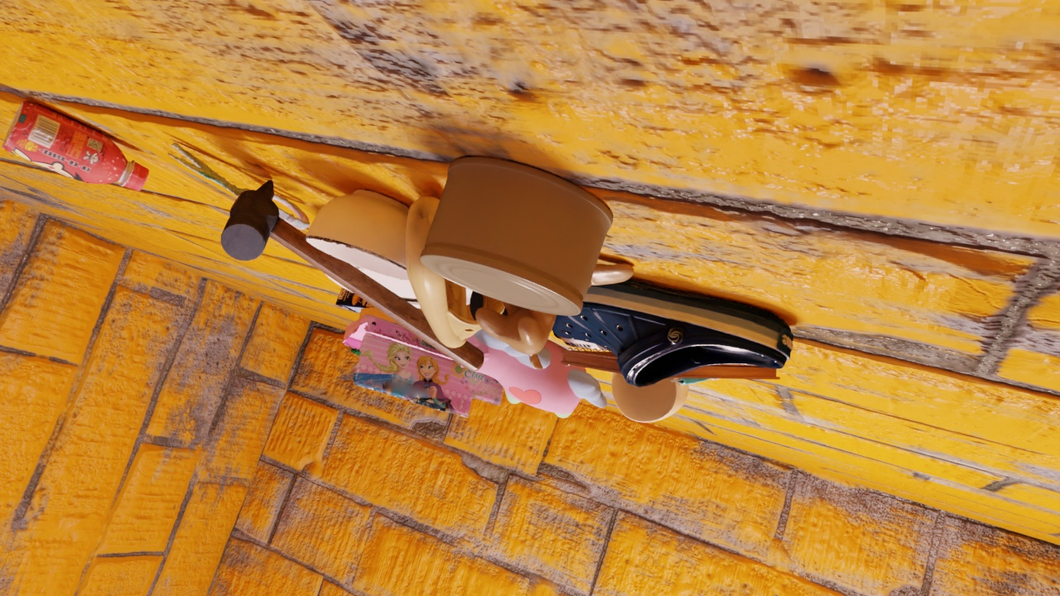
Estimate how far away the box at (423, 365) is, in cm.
108.1
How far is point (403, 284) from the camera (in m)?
0.91
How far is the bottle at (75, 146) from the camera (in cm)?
84.8
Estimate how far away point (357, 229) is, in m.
0.70
